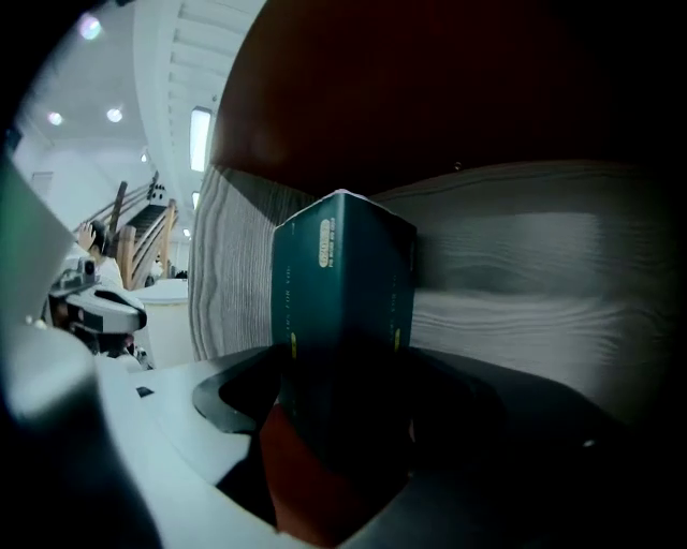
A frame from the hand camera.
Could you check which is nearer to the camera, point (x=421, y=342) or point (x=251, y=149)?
point (x=251, y=149)
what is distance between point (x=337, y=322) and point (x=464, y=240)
9.2 cm
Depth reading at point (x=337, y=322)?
6.2 cm
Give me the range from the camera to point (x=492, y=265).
7.6 cm
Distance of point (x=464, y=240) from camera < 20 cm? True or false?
true
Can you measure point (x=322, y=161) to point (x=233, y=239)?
8.7 cm
